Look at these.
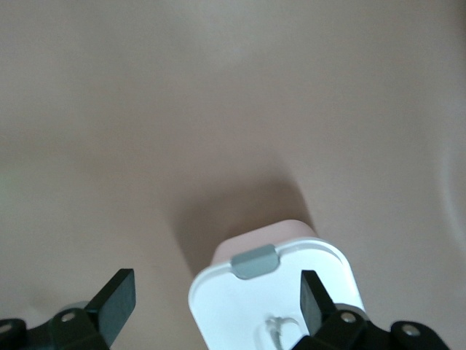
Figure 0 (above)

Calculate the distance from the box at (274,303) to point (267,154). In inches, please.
Close to 9.6 inches.
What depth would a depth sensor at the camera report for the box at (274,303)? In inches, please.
That's 15.9 inches.
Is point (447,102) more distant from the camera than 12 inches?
yes
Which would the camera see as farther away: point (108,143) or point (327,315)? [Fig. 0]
point (108,143)
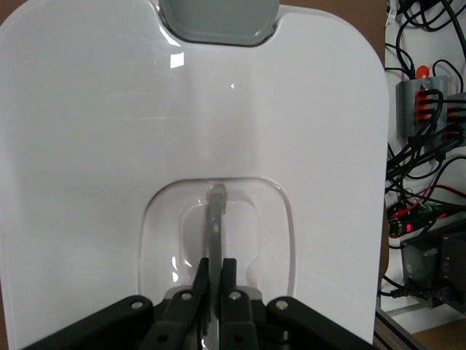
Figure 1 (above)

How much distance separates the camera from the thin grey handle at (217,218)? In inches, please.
Looks like 6.0 inches.
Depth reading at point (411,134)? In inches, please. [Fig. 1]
It's about 19.0 inches away.
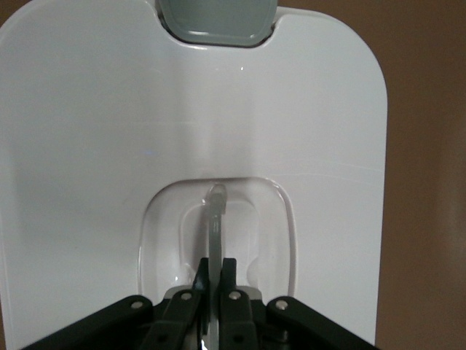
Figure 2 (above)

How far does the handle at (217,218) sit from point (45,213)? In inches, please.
Around 3.7 inches.
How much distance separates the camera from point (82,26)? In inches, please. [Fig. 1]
Roughly 5.4 inches from the viewpoint.
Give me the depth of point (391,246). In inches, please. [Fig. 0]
I'd estimate 21.2 inches.
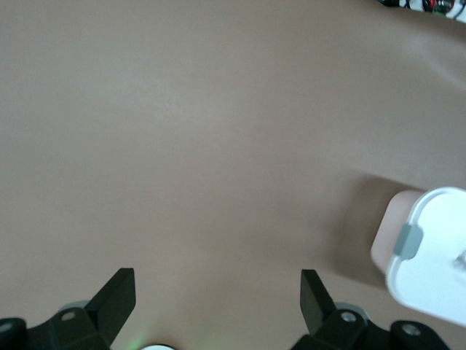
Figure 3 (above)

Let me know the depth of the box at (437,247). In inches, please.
The camera is 20.5 inches from the box at (437,247).
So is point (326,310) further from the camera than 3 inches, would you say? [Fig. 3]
yes
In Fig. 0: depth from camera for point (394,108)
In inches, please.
The depth is 18.7 inches.
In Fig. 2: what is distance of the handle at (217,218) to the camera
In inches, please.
Looks like 6.1 inches.
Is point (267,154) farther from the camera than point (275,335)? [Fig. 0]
yes
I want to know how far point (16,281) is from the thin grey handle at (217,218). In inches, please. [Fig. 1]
Around 4.5 inches.
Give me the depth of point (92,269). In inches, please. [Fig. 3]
Approximately 27.6 inches.
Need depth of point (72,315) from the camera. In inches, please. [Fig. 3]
The camera is 4.1 inches from point (72,315).
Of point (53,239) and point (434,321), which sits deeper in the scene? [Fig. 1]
point (434,321)
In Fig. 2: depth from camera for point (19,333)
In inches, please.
It's roughly 6.3 inches from the lens.
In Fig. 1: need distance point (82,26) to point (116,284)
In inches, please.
My estimate is 5.5 inches.
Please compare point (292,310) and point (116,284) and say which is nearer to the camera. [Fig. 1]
Point (292,310) is nearer the lens.
